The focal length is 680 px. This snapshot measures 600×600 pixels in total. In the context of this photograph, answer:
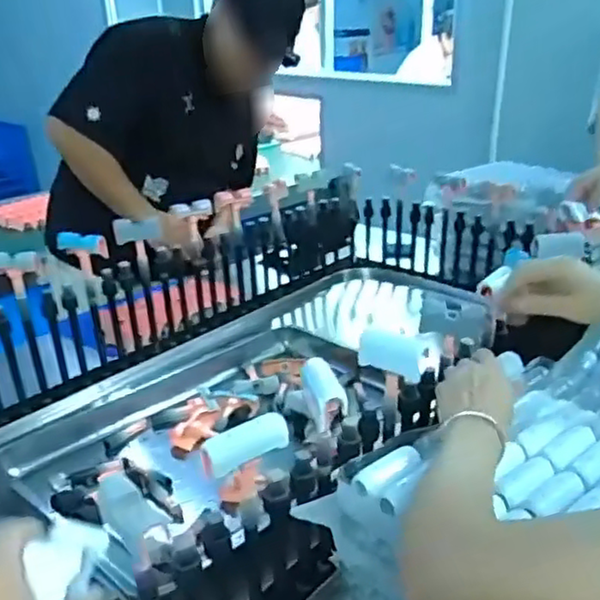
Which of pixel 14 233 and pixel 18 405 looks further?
pixel 14 233

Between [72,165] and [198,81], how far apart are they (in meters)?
0.378

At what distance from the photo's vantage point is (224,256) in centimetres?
132.7

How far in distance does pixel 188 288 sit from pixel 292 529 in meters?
0.720

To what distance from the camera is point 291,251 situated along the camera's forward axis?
151.1 centimetres

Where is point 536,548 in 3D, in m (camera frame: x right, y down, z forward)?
(0.141, 0.147, 0.379)

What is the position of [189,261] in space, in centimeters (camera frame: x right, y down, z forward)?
(-20.1, -6.5, 126.9)

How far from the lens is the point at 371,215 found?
158.2 centimetres

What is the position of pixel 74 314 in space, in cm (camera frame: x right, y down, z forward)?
(-35.6, 2.8, 109.0)

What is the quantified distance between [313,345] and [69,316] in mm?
409

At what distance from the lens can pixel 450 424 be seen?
57.9cm

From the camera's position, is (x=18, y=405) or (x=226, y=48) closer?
(x=18, y=405)

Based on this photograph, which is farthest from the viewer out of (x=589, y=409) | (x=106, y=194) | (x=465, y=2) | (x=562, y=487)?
(x=465, y=2)

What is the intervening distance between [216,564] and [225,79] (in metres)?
1.269

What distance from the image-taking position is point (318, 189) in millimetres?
1460

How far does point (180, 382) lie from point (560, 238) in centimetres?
65.3

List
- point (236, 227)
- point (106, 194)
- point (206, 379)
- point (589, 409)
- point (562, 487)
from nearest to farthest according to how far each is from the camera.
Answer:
point (562, 487) → point (589, 409) → point (206, 379) → point (236, 227) → point (106, 194)

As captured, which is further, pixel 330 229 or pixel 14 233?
pixel 14 233

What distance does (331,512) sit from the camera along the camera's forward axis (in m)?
0.615

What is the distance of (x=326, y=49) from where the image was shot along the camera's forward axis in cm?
263.3

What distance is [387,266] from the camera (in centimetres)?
158.5

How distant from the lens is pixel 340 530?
615 millimetres

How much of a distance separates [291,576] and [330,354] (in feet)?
1.791
